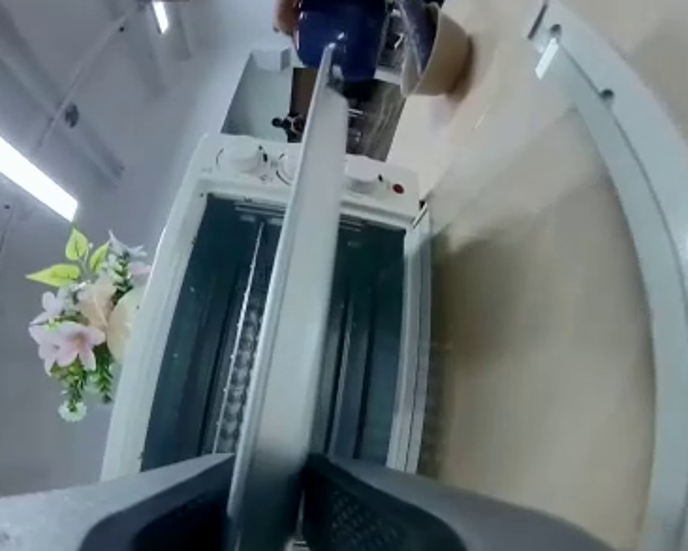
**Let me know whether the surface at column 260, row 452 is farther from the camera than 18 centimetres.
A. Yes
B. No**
B

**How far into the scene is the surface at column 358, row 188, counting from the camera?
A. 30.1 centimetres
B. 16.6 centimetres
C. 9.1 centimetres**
A

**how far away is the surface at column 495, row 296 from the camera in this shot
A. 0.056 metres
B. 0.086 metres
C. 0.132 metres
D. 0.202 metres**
D

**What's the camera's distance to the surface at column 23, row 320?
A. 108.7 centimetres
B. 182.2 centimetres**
B

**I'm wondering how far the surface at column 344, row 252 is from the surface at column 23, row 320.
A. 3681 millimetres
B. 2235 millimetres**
A

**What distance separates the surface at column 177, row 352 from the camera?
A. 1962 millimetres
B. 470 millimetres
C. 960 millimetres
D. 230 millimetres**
D

